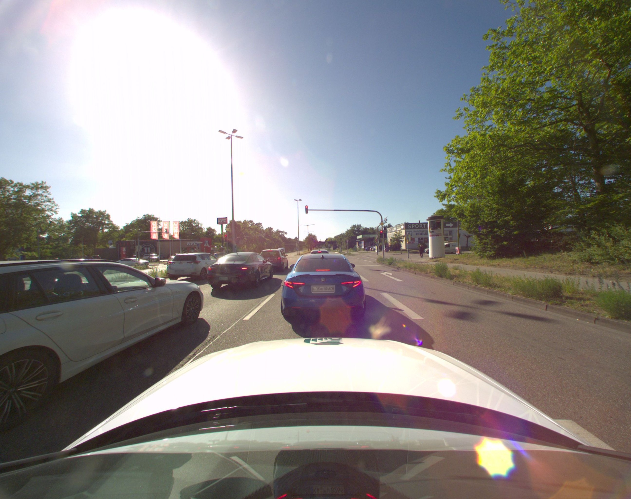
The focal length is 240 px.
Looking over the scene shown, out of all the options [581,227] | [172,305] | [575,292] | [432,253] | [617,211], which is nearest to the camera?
[172,305]

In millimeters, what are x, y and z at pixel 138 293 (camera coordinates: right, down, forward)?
(-2728, 675, 3548)

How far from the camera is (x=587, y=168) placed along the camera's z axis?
1026 cm

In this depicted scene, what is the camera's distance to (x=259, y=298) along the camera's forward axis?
7.37m

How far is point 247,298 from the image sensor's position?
739 cm

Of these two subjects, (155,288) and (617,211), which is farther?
(617,211)

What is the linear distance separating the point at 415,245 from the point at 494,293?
1983 inches

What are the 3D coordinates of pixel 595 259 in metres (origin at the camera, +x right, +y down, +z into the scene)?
(11.15, 0.45, 9.56)

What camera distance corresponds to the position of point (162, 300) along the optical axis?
4.02 metres

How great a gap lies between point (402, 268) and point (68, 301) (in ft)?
52.5

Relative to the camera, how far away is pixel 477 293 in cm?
793

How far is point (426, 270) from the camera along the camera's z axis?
1296 cm

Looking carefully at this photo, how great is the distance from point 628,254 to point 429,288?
22.0 ft

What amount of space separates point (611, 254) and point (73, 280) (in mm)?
15990

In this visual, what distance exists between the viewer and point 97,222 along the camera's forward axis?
7499cm

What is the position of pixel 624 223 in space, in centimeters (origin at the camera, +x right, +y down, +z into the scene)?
(1168, -94, 906)

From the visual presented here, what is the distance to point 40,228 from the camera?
21216mm

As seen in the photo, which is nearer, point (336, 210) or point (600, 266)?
point (600, 266)

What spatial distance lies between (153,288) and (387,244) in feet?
180

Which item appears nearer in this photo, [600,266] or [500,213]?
[600,266]

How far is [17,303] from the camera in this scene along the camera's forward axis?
2.26 meters

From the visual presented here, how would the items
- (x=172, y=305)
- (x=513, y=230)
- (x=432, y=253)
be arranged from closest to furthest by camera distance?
(x=172, y=305) → (x=513, y=230) → (x=432, y=253)

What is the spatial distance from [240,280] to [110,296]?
5.62 metres
